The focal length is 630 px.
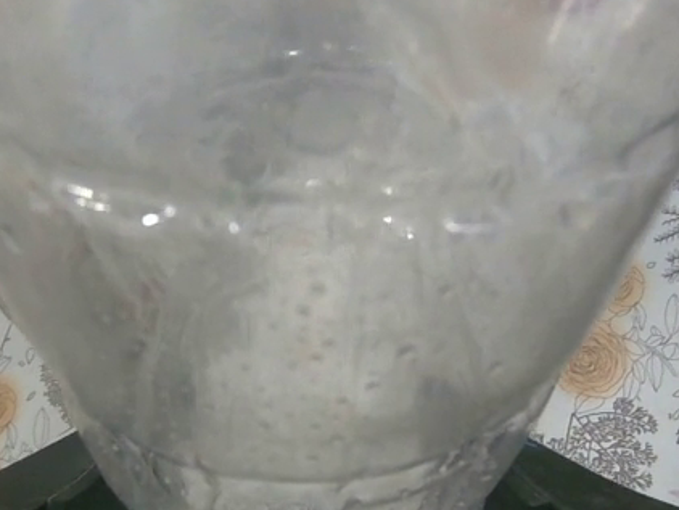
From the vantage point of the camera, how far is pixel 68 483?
8.0 centimetres

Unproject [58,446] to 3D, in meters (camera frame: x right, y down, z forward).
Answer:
(-0.045, 0.031, 0.097)

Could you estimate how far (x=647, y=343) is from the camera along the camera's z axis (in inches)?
12.46

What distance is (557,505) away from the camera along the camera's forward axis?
74 millimetres

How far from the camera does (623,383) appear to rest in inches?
12.25

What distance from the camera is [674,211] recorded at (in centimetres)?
33.5

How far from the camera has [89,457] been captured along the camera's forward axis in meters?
0.093

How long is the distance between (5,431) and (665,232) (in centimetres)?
36.0

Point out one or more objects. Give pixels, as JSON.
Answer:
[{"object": "clear bottle", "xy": [309, 292]}]

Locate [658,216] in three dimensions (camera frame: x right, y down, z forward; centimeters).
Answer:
(16.5, -1.9, 33.5)

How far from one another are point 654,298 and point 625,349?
31 mm

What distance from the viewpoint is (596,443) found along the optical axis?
30.4 cm

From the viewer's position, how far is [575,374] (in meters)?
0.314
